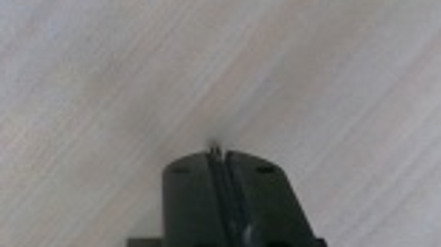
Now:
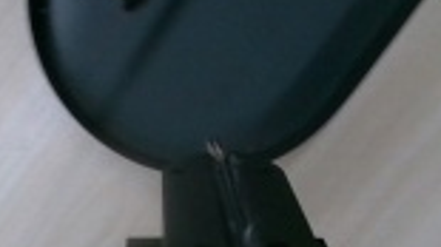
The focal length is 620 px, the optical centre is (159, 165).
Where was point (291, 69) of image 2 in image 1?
out of view
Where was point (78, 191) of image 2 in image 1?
out of view
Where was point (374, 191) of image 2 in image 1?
[257, 25]
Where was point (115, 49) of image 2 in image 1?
out of view
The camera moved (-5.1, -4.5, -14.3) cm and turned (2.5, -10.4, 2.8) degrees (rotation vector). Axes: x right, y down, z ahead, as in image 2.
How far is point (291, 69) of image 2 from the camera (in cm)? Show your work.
Match in image 1: out of view, so can't triangulate
Depth by eye ≈ 29.4 cm
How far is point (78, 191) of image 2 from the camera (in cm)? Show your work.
Match in image 1: out of view, so can't triangulate
Depth by eye ≈ 30.3 cm
